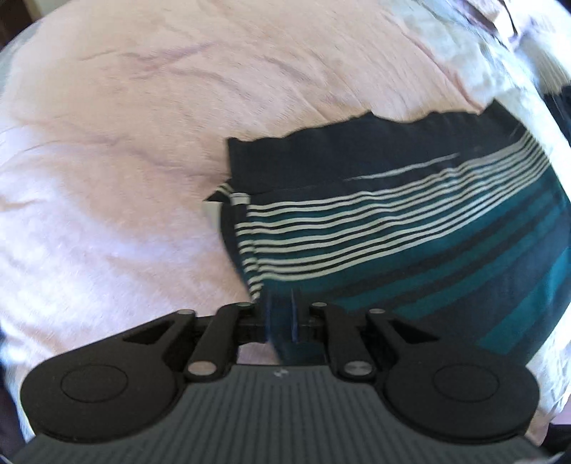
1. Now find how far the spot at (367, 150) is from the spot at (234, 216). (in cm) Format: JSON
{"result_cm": 13}
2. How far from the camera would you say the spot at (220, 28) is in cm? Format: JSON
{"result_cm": 28}
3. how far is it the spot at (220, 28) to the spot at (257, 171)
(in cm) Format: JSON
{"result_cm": 27}
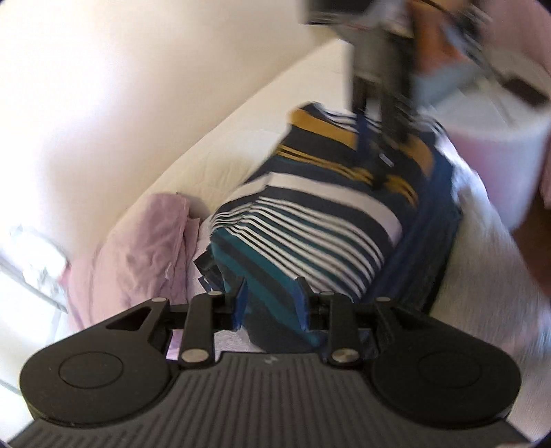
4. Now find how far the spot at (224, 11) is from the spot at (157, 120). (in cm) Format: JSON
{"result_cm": 42}
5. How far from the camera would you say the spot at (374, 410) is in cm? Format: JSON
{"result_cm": 4}
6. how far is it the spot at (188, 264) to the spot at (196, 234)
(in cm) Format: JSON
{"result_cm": 9}
